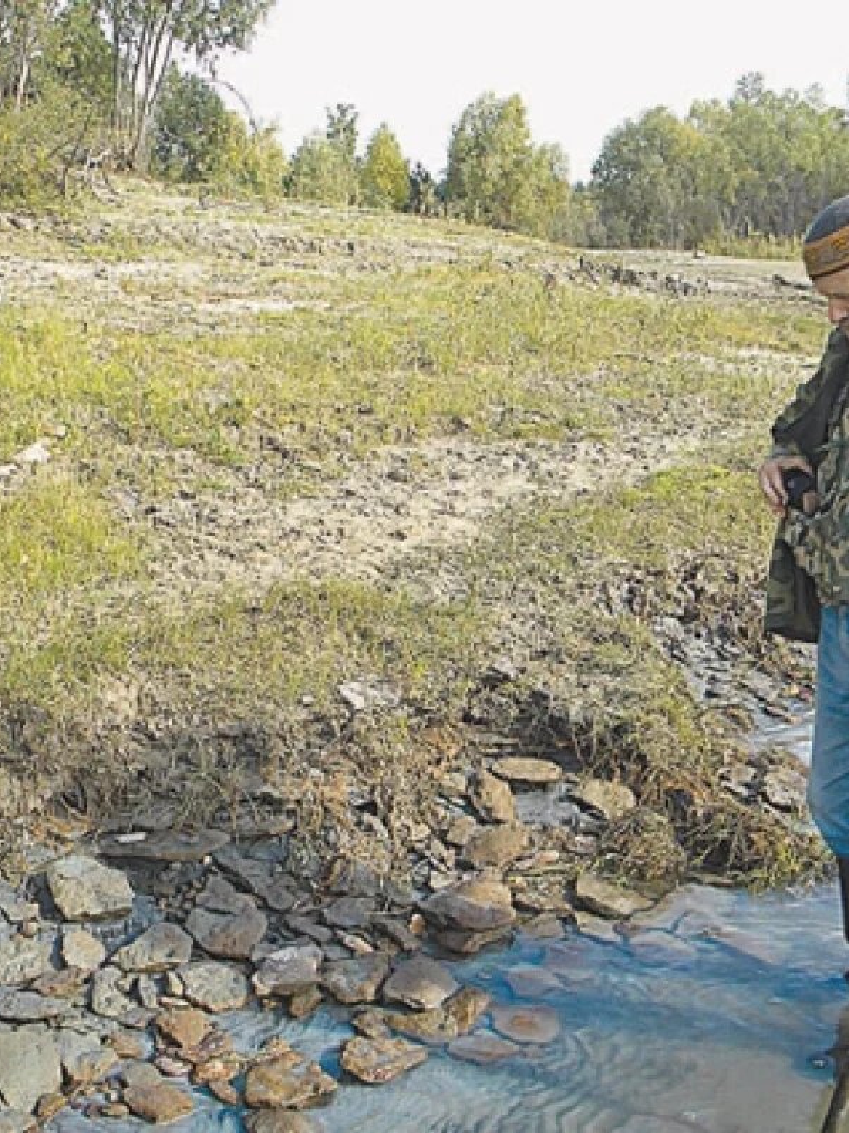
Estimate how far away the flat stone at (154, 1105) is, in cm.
372.3
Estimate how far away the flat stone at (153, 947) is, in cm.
439.1
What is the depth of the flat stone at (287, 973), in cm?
435.9
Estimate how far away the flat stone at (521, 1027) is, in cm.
416.8
